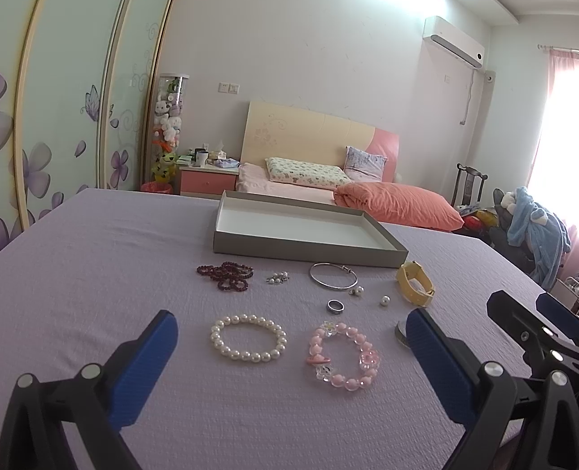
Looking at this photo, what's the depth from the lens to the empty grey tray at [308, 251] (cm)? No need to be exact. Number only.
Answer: 42
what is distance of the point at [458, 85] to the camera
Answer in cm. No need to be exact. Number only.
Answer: 239
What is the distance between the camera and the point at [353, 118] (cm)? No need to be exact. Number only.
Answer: 238
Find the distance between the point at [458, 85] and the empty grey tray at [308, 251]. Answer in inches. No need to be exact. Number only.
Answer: 128
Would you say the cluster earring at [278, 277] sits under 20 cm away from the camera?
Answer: No.
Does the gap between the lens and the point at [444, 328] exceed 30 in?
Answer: No.
